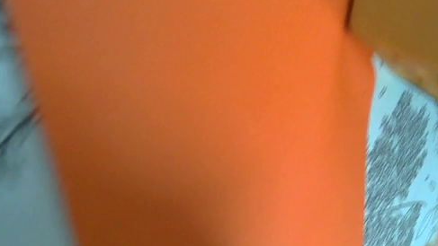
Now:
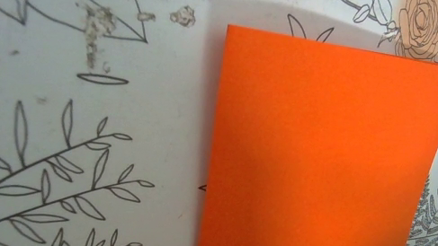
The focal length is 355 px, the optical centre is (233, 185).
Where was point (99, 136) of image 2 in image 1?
out of view
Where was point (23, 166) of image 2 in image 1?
out of view
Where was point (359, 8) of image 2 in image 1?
out of view
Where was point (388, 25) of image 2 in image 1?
out of view
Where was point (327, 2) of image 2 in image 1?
out of view
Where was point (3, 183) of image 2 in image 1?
out of view
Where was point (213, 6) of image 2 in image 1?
out of view
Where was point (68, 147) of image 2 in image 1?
out of view
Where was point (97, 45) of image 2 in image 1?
out of view
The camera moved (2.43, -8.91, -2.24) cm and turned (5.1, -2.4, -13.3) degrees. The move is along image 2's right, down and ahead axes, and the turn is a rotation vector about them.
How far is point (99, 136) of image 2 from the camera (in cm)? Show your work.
Match in image 1: out of view, so can't triangulate
Depth ≈ 6.0 cm
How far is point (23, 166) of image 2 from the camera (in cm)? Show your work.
Match in image 1: out of view, so can't triangulate
Depth ≈ 5.5 cm
